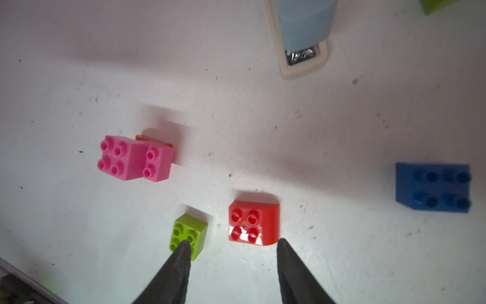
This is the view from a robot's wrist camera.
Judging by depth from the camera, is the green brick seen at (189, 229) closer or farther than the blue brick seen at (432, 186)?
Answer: farther
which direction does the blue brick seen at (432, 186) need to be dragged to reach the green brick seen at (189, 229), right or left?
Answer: left
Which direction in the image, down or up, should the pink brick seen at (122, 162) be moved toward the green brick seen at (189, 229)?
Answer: down
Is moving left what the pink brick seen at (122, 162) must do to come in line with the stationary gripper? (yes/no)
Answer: no
